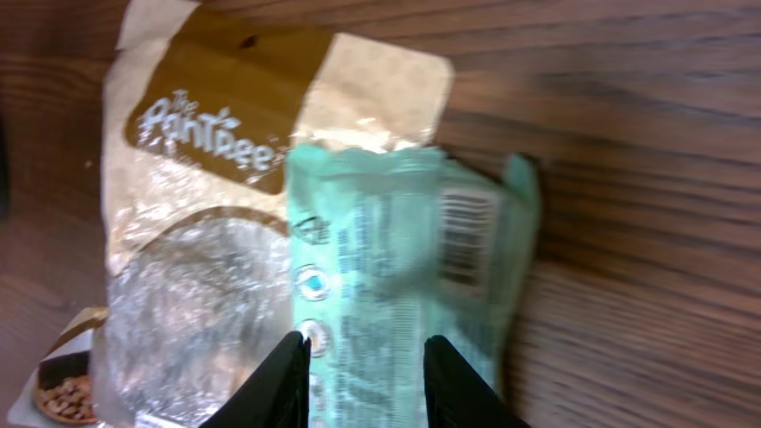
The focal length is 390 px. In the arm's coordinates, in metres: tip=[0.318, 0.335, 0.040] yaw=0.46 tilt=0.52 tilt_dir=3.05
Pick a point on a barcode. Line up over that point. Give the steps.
Barcode: pixel (469, 206)
Where the gripper would land: (408, 319)
Offset right in the picture ≈ 0.015 m
Offset up in the picture ≈ 0.034 m
Picture right, in the arm's axes = (cos(yaw), sin(yaw)) = (cos(0.46), sin(0.46)) = (0.896, 0.444)
Picture up, in the arm's axes = (-sin(yaw), cos(yaw)) = (-0.444, 0.896)
Move = offset right × picture right + offset up × picture up = 0.015 × (0.896, 0.444) + 0.034 × (-0.444, 0.896) = (-0.002, 0.037) m
Goal = tip + move = (0.318, 0.335) + (-0.002, 0.037) = (0.316, 0.372) m
Distance to move = √((-0.002)² + 0.037²) = 0.037 m
Lined up before the move (within 0.02 m)? 0.037 ≥ 0.02, so no
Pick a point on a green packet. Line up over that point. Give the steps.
Green packet: pixel (413, 232)
Where the gripper would land: (408, 319)
Offset right in the picture ≈ 0.000 m
Offset up in the picture ≈ 0.025 m
Picture right, in the arm's axes = (cos(yaw), sin(yaw)) = (cos(0.46), sin(0.46)) = (0.896, 0.444)
Picture up, in the arm's axes = (-sin(yaw), cos(yaw)) = (-0.444, 0.896)
Move = offset right × picture right + offset up × picture up = 0.000 × (0.896, 0.444) + 0.025 × (-0.444, 0.896) = (-0.011, 0.022) m
Goal = tip + move = (0.318, 0.335) + (-0.011, 0.022) = (0.307, 0.357) m
Distance to move = √((-0.011)² + 0.022²) = 0.025 m
Lined up before the move (within 0.02 m)? 0.025 ≥ 0.02, so no
